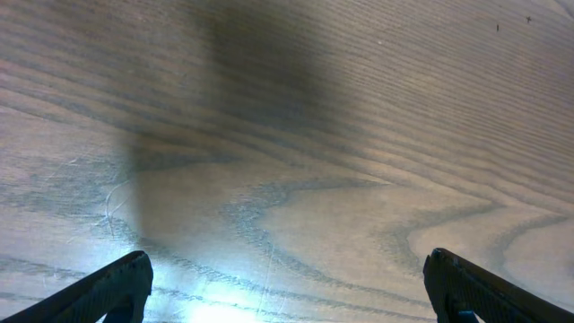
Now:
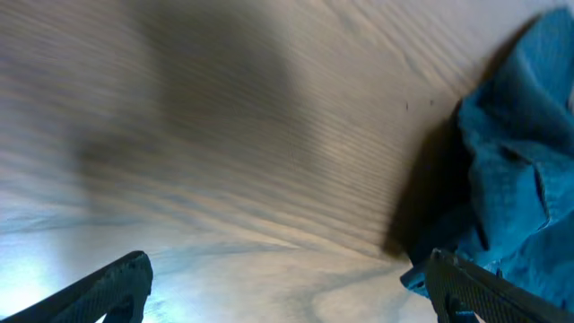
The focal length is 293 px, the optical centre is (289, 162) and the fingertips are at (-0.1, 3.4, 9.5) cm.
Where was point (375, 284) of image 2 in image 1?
[474, 223]
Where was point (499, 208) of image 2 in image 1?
out of view
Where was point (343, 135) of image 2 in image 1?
[426, 66]
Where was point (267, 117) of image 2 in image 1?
[345, 52]
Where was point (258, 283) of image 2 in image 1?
[354, 217]
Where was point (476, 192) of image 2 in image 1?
out of view
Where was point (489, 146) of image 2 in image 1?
out of view
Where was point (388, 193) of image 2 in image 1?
[483, 126]
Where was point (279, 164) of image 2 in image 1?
[363, 100]
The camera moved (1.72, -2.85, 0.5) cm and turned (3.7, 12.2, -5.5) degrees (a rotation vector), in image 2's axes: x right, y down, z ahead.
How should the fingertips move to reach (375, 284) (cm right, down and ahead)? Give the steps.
Match in image 1: (474, 223)
Lens distortion: small
Without the rotation = (474, 223) rotated by (-3.7, -12.2, 5.5) degrees = (392, 249)
Disparity in y = 249 − 284 = -35 px
Pixels from centre = 249 − 162 = 87 px
Depth = (focal length × move down − pixels from centre × move ahead) / disparity = (293 × (-2.85) − 87 × 0.5) / (-35) = (-835.05 − 43.5) / (-35) = -878.55 / (-35) = 25.1 cm
Right of the camera ≈ 7.4 cm
Down from the camera ≈ 10.6 cm
From the fingertips = (right, down, depth) − fingertips = (7.4, 10.6, 25.1) − (-0.1, 3.4, 9.5) = (7.5, 7.2, 15.6) cm
If I closed now, would that point be between the fingertips? no
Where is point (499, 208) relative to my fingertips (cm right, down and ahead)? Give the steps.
Match in image 1: out of view, so can't triangulate
Depth ≈ 21.5 cm
Right of the camera ≈ 15.7 cm
Down from the camera ≈ 3.5 cm
From the fingertips = (right, down, depth) − fingertips = (15.7, 3.5, 21.5) − (-0.1, 3.4, 9.5) = (15.8, 0.1, 12.0) cm
If I closed now, would that point be between the fingertips? no
